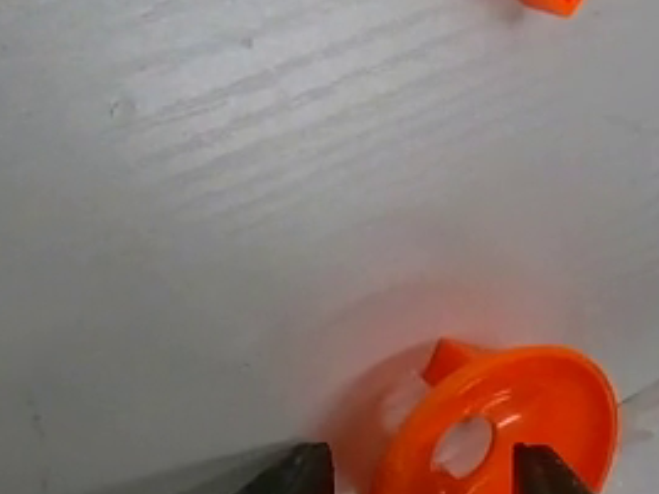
What's the depth to the point at (84, 82)? -> 4.5 in
When you look at this photo, can you tell me which of the two, the point at (77, 264) or the disc at (470, 480), is positioned farther away from the camera that took it? -> the disc at (470, 480)
From the camera, how far is the point at (242, 446)? -> 5.6 in
